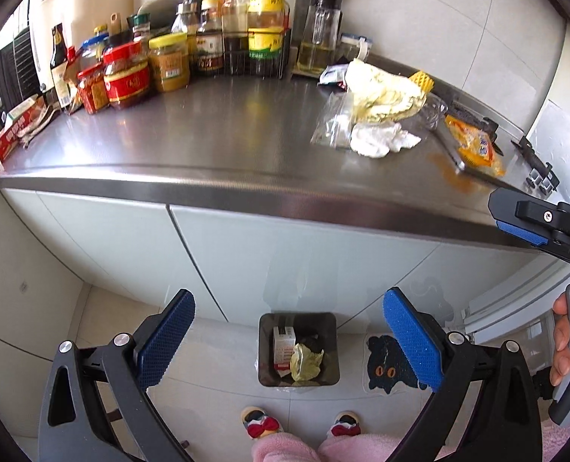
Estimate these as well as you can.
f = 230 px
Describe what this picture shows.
A gripper's two dark jaws point toward a metal counter lined with jars and bottles, with crumpled packaging on top and a small dark bin on the tiled floor below.

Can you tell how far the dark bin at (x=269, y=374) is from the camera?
51.0 centimetres

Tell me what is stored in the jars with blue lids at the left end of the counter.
The lids on the jars at the left end of the counter are red, not blue, and I can't tell for sure what the jars hold.

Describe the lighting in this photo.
Bright and fairly even

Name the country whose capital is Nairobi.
Kenya

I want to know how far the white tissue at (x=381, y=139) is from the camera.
23.4 centimetres

